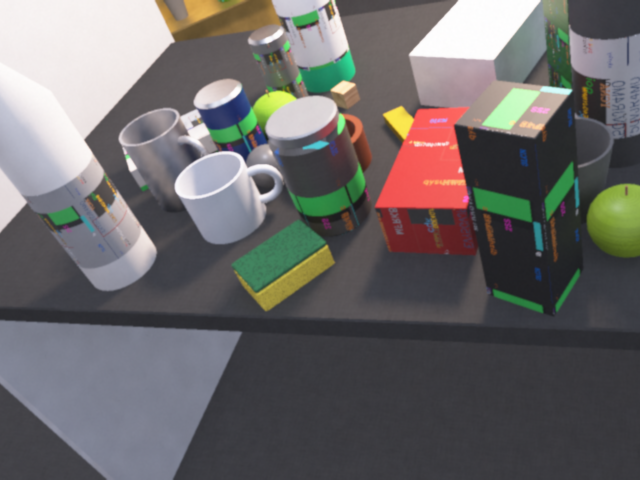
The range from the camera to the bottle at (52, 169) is 69.4 cm.
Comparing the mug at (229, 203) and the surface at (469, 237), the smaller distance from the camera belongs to the surface at (469, 237).
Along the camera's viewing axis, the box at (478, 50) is 80.2 cm out.
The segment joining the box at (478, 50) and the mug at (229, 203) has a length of 36.7 cm.
